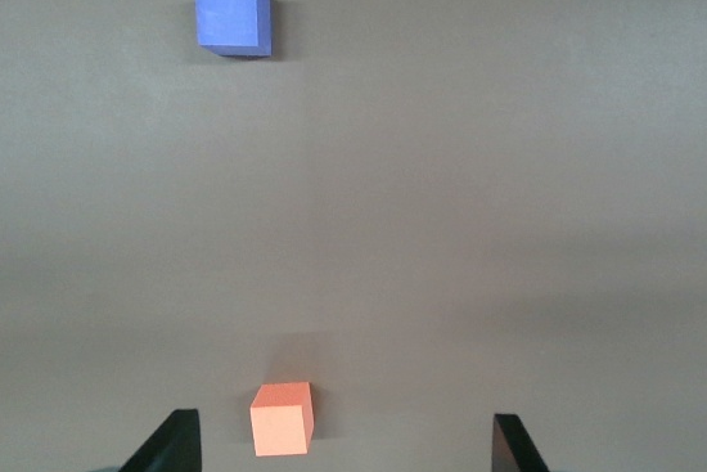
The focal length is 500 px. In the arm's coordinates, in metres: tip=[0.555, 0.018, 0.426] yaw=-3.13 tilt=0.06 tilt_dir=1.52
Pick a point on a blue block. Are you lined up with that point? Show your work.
Blue block: pixel (230, 7)
Going straight down, the gripper lands at: (372, 227)
Gap right in the picture ≈ -0.133 m
Gap up in the picture ≈ 0.228 m
Picture right, in the arm's axes = (cos(yaw), sin(yaw)) = (cos(-3.13), sin(-3.13)) = (-1.000, -0.012)
Picture up, in the arm's axes = (-sin(yaw), cos(yaw)) = (0.012, -1.000)
Move = gap right * picture right + gap up * picture up = -0.133 * (-1.000, -0.012) + 0.228 * (0.012, -1.000) = (0.136, -0.226) m
Goal = tip + move = (0.555, 0.018) + (0.136, -0.226) = (0.691, -0.208) m
Length of the move = sqrt(0.136^2 + (-0.226)^2) = 0.264 m
Lined up (within 0.02 m)? 0.264 >= 0.02, so no
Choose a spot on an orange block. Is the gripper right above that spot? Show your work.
Orange block: pixel (282, 407)
Going straight down, the gripper lands at: (372, 227)
Gap right in the picture ≈ -0.106 m
Gap up in the picture ≈ -0.201 m
Picture right, in the arm's axes = (cos(yaw), sin(yaw)) = (cos(-3.13), sin(-3.13)) = (-1.000, -0.012)
Picture up, in the arm's axes = (-sin(yaw), cos(yaw)) = (0.012, -1.000)
Move = gap right * picture right + gap up * picture up = -0.106 * (-1.000, -0.012) + (-0.201) * (0.012, -1.000) = (0.104, 0.202) m
Goal = tip + move = (0.555, 0.018) + (0.104, 0.202) = (0.659, 0.220) m
Length of the move = sqrt(0.104^2 + 0.202^2) = 0.227 m
Lined up (within 0.02 m)? 0.227 >= 0.02, so no
